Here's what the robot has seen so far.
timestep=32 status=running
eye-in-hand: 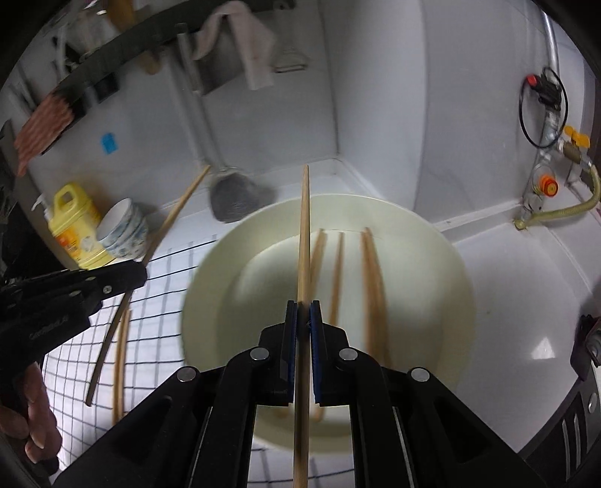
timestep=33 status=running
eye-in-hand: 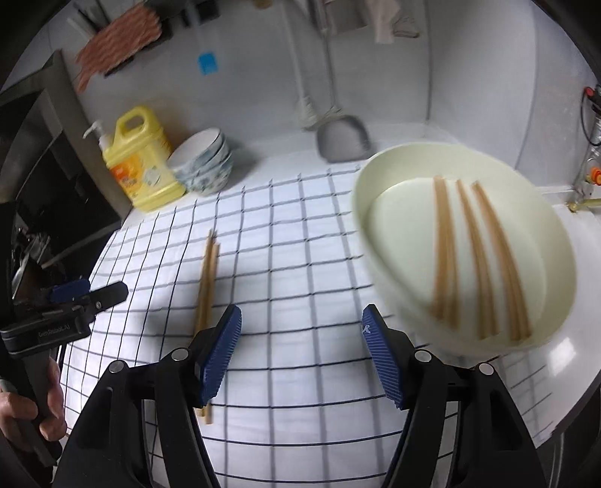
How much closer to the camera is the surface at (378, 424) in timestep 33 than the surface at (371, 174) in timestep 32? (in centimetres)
19.2 centimetres.
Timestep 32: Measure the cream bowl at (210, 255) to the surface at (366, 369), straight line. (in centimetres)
23.0 centimetres.
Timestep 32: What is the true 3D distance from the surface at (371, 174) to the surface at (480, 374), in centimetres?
32.7 centimetres.
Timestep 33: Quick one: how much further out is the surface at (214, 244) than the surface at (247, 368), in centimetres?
11.0 centimetres.
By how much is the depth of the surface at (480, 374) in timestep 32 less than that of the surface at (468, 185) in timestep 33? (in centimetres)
9.4 centimetres.
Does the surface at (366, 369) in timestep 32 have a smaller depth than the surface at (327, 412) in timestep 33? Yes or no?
Yes.
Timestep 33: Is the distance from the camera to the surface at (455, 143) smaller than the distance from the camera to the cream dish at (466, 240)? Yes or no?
No.
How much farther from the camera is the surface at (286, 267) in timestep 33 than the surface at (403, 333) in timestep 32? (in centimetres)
6.2 centimetres.
